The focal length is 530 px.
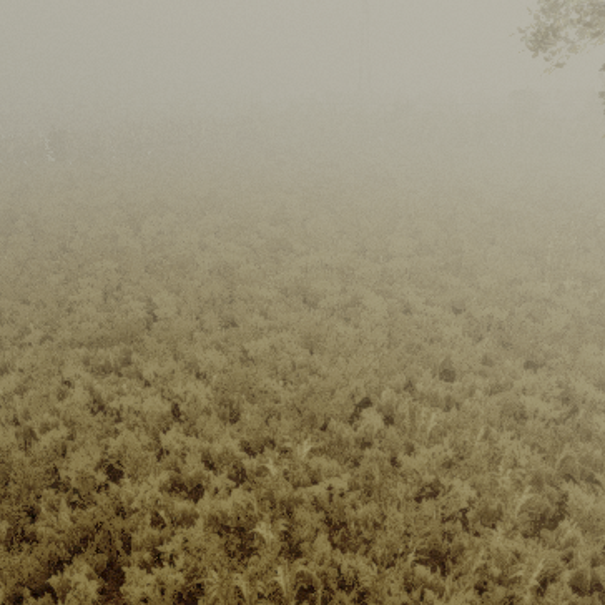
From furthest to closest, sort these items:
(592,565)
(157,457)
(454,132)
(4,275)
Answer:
(454,132) > (4,275) > (157,457) > (592,565)

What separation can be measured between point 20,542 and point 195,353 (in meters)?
3.99

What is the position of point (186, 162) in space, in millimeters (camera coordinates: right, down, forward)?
(-5670, -6656, 26784)

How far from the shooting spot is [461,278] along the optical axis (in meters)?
12.5

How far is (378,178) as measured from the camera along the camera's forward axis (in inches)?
925

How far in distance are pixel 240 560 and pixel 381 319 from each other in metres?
5.86

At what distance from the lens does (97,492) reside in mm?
6612

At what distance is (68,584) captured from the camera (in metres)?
5.02

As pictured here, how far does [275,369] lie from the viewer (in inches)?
365

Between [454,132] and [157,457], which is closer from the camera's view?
[157,457]

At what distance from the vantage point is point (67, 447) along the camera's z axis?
23.2 feet

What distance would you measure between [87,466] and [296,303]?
6269 mm

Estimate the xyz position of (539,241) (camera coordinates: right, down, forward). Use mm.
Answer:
(6105, -1477, 14359)

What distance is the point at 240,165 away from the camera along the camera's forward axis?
85.1 feet

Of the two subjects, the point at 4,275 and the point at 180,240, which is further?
the point at 180,240

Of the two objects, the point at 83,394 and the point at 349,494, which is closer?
the point at 349,494

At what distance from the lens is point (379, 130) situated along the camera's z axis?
33407 millimetres

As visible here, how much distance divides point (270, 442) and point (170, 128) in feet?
88.3

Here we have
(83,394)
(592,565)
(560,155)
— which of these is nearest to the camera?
(592,565)

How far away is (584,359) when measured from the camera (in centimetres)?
868

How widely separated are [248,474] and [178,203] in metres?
14.6

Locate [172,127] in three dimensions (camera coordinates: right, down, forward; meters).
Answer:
(-7.25, -9.44, 30.56)
